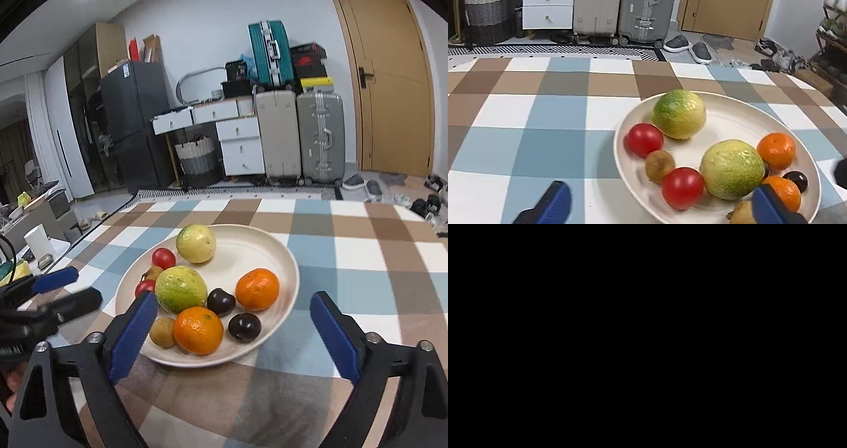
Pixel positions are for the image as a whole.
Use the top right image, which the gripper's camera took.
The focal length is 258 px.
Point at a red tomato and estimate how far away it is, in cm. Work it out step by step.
Pixel: (683, 187)
Edges: (664, 200), (701, 176)
Apparent size = sqrt((701 - 664)**2 + (200 - 176)**2) = 44 px
Actual size ~ 3.2 cm
Depth = focal length * actual size / apparent size = 258 * 3.2 / 44 = 18.8 cm
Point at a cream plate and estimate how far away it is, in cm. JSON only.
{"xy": [735, 120], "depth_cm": 30.0}
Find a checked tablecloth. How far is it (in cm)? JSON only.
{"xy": [510, 124], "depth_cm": 23.7}
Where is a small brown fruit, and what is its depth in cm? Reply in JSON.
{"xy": [742, 220], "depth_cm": 16.5}
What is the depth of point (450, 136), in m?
0.198
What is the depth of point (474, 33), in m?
1.319
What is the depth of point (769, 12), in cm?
225.2
